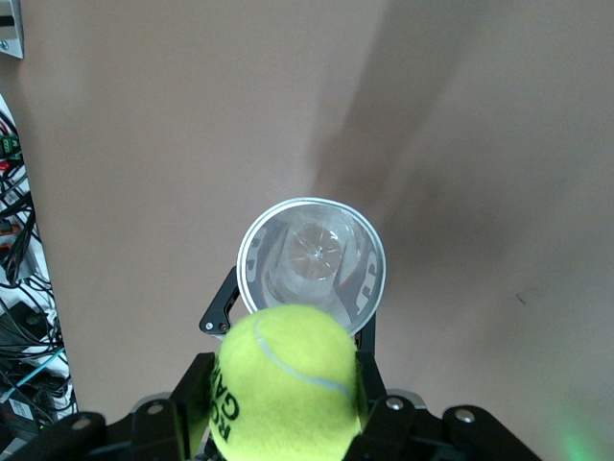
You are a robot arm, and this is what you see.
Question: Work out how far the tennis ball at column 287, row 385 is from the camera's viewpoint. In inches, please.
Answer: Somewhere near 5.1 inches.

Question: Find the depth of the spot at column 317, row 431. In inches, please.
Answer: Approximately 5.0 inches.

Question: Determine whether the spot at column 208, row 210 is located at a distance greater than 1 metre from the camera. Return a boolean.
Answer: false

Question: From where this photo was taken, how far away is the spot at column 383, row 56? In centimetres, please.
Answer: Maybe 34.5 centimetres.

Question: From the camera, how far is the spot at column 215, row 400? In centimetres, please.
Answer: Somewhere near 13.7 centimetres.

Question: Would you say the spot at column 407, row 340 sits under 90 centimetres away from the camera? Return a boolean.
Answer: true

